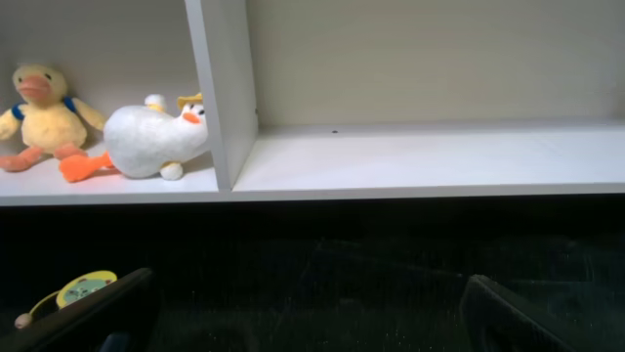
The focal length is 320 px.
Q1. How far back from the lens is the divider seen at (224, 93)? Round it. Answer in a sentence.
A1. The camera sees the divider seen at (224, 93) at a depth of 31 cm.

Q2. Are the camera and the spot at pixel (312, 109) less than 20 cm apart? (yes/no)
A2. no

Q3. what is distance between the divider seen at (224, 93) and the duck seen at (40, 111)
Round it. Answer in a sentence.
A3. The vector from the divider seen at (224, 93) to the duck seen at (40, 111) has a length of 25 cm.

Q4. I'd like to know which is nearer the camera: the spot at pixel (208, 26) or the spot at pixel (432, 22). Answer in a sentence.
A4. Between the spot at pixel (432, 22) and the spot at pixel (208, 26), the nearer to the camera turns out to be the spot at pixel (208, 26).

Q5. Give me the range from the camera to the duck seen at (40, 111). Round it. Answer in a sentence.
A5. In camera coordinates, the duck seen at (40, 111) has a depth of 38 cm.

Q6. Say how much deeper the spot at pixel (151, 59) sits than the spot at pixel (557, 253). Round it. Answer in a sentence.
A6. Along the viewing axis, the spot at pixel (151, 59) lies beyond the spot at pixel (557, 253) by 8 cm.

